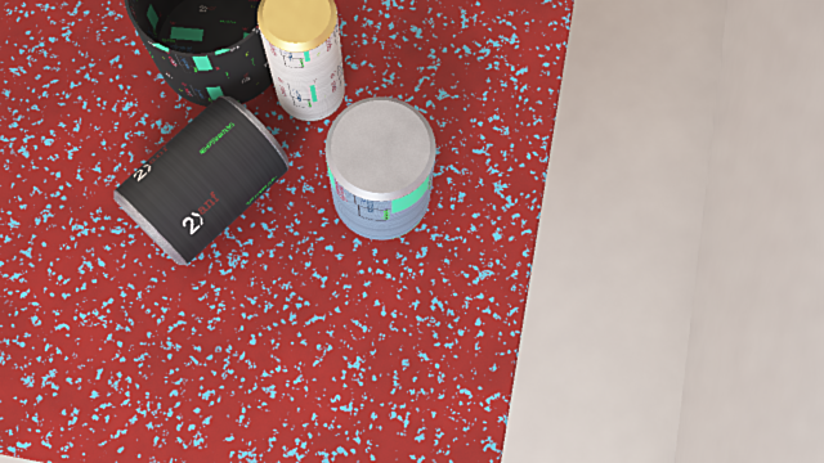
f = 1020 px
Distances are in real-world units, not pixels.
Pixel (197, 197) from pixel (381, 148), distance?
around 13.6 centimeters
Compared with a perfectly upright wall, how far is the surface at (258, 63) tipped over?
around 1°
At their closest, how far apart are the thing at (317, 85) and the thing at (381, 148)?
around 3.8 centimeters
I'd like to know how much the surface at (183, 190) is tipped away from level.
around 14°
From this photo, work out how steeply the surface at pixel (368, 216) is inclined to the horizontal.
around 90°
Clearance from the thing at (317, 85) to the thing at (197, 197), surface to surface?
around 3.2 centimeters
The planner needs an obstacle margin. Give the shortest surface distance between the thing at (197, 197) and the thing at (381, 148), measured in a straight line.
around 3.2 centimeters
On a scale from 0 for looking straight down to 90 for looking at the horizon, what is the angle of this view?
around 15°
